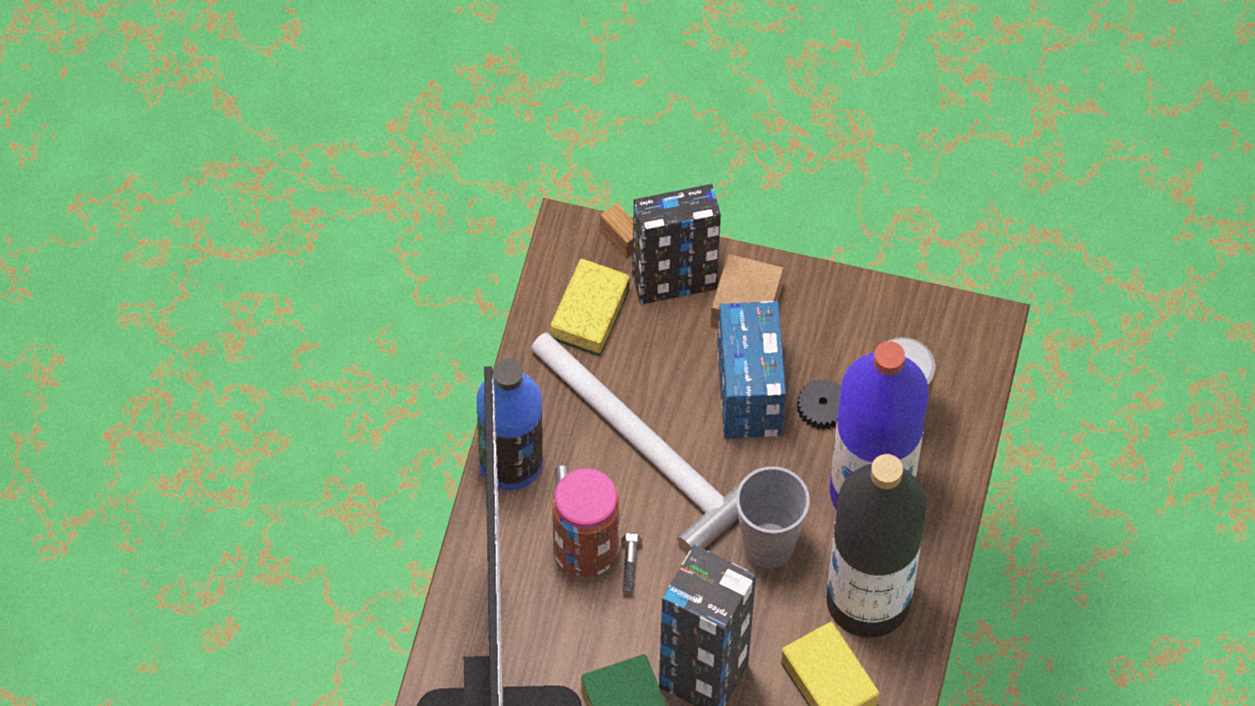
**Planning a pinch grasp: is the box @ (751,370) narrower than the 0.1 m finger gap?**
Yes

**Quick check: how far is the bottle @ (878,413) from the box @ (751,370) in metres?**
0.23 m

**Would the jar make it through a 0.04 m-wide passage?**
No

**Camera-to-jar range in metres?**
4.39 m

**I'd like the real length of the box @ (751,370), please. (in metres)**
0.14 m

